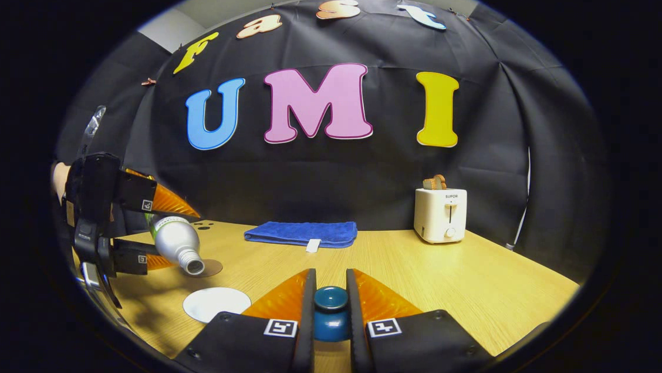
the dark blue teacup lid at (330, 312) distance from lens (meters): 0.091
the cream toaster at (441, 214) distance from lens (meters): 0.414
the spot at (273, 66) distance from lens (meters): 0.583
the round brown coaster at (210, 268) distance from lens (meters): 0.316
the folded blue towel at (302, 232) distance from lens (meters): 0.597
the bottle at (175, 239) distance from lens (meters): 0.182
